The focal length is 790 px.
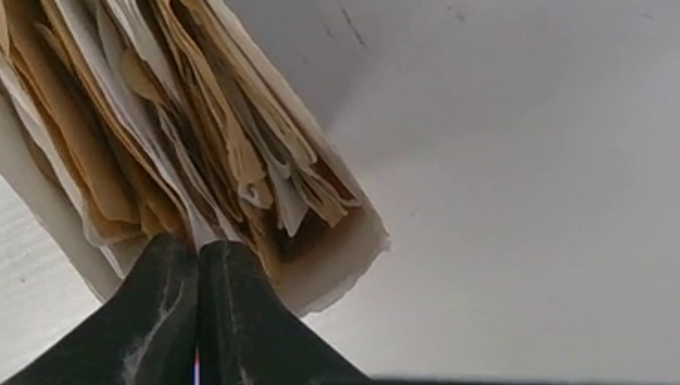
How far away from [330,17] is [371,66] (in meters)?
0.023

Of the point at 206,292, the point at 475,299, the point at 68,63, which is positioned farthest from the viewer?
the point at 475,299

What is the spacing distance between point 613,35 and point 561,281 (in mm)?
89

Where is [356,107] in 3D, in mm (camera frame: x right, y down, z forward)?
(5, -31, 286)

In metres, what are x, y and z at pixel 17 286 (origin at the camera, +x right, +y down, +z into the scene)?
(-0.126, 0.037, 0.296)

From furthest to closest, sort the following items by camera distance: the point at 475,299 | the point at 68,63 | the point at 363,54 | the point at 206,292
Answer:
the point at 475,299, the point at 363,54, the point at 68,63, the point at 206,292

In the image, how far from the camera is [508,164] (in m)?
0.295

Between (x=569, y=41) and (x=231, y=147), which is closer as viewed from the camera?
(x=231, y=147)

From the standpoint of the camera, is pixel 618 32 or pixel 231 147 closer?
pixel 231 147

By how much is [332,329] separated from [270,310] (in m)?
0.205

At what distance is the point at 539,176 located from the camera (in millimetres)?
296

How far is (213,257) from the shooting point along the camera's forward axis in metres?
0.127

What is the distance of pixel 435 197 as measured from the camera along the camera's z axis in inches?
11.65

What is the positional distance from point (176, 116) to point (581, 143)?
17.6cm

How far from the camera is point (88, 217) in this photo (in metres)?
0.151

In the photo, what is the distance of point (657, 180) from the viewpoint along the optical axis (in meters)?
0.299

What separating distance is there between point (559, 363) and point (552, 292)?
29mm

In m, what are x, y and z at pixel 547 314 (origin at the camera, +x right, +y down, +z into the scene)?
(0.075, 0.045, 0.309)

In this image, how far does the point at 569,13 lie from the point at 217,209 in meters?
0.169

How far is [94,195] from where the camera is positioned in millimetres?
150

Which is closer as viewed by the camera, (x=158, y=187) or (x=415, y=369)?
(x=158, y=187)

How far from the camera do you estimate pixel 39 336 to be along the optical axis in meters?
0.302

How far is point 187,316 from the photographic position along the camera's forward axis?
107 millimetres
